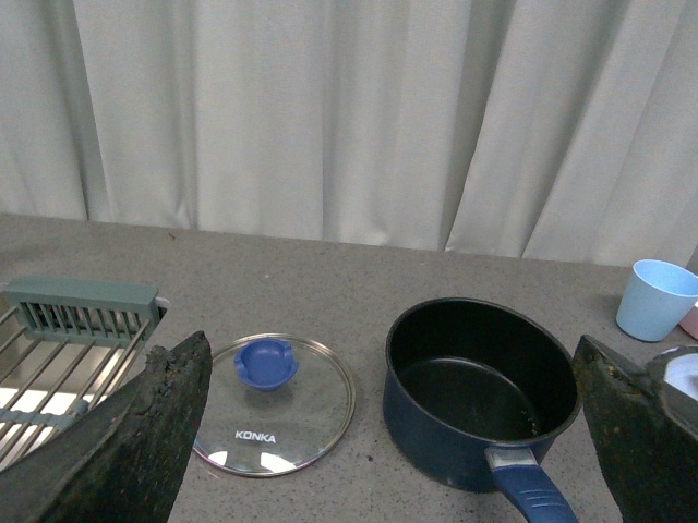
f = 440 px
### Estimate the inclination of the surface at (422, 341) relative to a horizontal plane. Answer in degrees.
Approx. 87 deg

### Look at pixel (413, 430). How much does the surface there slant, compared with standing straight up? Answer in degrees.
Approx. 6 deg

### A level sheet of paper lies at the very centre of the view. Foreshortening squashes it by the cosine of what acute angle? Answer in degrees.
Approx. 57 deg

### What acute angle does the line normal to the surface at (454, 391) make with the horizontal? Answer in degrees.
Approx. 86 deg

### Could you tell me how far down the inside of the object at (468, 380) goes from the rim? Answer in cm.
Approx. 8 centimetres

